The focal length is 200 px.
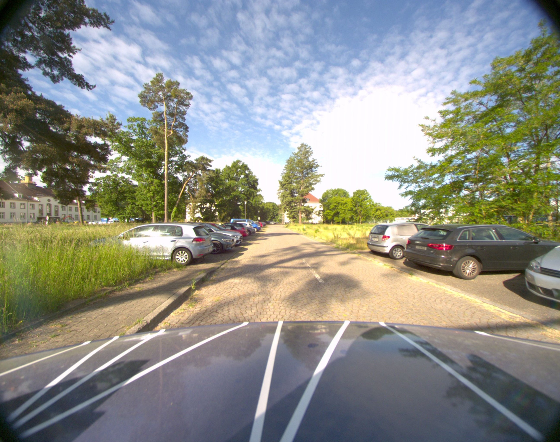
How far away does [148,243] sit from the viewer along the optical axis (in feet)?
21.2

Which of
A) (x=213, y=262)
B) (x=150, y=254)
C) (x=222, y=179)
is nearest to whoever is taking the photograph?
(x=150, y=254)

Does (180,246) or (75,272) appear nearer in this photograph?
(75,272)

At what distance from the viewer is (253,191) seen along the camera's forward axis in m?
79.9

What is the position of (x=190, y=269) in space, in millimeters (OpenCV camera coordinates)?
(-3159, 1622, 6829)

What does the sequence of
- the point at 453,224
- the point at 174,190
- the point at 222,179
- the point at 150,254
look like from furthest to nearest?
1. the point at 222,179
2. the point at 174,190
3. the point at 453,224
4. the point at 150,254

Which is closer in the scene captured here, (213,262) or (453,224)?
(213,262)

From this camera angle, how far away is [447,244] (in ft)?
16.9

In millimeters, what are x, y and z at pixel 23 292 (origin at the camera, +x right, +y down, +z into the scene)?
(-4055, 1092, 3092)

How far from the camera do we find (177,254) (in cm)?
665

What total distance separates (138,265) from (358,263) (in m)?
7.43

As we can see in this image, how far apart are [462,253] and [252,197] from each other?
251ft

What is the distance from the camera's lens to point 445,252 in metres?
5.19

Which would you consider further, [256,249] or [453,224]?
[256,249]

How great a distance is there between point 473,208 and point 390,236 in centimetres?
564

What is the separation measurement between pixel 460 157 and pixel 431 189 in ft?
6.25

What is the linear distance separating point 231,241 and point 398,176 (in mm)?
10179

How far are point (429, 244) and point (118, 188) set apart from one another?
270 ft

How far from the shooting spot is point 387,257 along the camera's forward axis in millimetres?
9004

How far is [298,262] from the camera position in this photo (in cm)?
790

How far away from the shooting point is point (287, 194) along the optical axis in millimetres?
70820

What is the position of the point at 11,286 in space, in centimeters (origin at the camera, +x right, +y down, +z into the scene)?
(-395, 93, 288)

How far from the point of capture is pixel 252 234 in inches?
872
